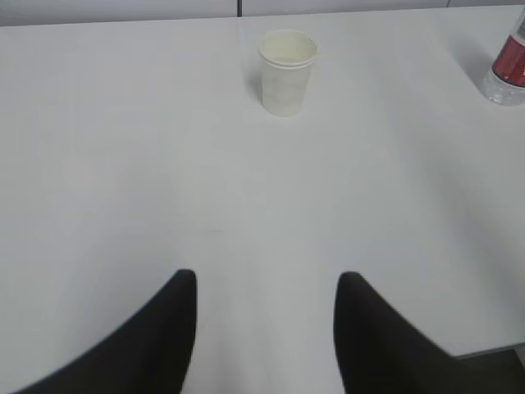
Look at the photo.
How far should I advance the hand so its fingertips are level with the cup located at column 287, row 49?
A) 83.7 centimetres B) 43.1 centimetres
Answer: B)
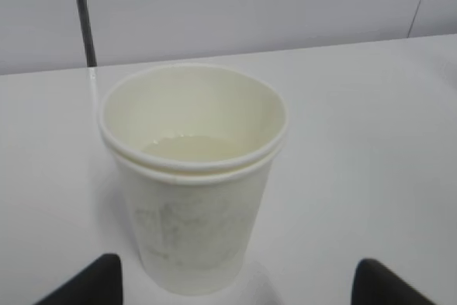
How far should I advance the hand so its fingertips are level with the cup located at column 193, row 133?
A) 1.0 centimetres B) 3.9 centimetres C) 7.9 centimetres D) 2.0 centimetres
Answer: C)
